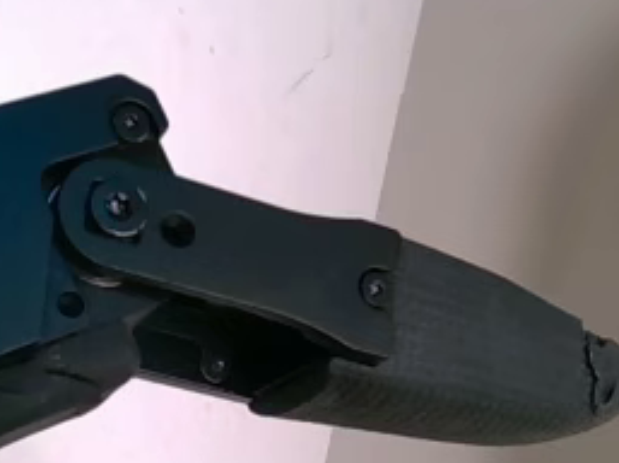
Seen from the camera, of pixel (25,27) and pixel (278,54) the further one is pixel (278,54).
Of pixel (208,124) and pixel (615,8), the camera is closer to pixel (208,124).
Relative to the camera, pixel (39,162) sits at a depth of 88mm.
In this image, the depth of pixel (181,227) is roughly 92mm.
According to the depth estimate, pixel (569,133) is 1017mm from the camera.
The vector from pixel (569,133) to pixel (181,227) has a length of 968mm.
